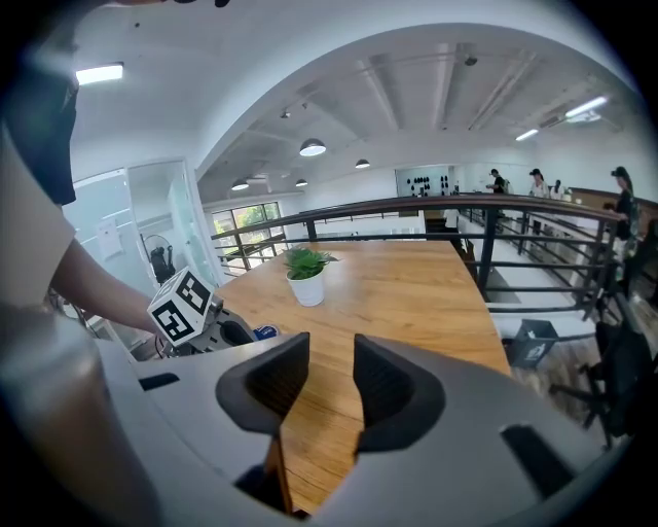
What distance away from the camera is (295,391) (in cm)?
7.8

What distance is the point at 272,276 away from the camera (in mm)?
681

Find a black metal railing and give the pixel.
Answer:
(484, 258)

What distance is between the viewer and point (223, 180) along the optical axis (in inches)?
159.56

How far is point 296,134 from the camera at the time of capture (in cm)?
376.2

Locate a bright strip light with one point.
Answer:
(98, 72)

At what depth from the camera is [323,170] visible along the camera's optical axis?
18.294ft

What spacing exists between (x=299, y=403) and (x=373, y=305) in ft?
0.923

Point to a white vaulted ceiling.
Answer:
(410, 92)

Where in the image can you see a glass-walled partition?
[154, 217]

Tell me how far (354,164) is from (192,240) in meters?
5.434

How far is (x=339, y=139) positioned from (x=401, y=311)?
19.243 ft

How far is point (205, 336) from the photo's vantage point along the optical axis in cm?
18.4

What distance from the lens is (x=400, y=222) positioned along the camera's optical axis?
440.7 centimetres

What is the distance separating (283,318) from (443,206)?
95.7 centimetres

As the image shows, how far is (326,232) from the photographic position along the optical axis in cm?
554.0

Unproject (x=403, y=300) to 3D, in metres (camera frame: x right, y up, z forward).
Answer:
(0.193, -0.105, 0.388)

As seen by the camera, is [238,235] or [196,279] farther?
[238,235]

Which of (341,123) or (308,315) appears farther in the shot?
(341,123)

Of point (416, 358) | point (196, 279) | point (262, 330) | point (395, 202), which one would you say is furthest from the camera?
point (395, 202)

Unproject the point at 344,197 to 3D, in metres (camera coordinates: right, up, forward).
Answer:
(0.537, 2.528, 5.909)
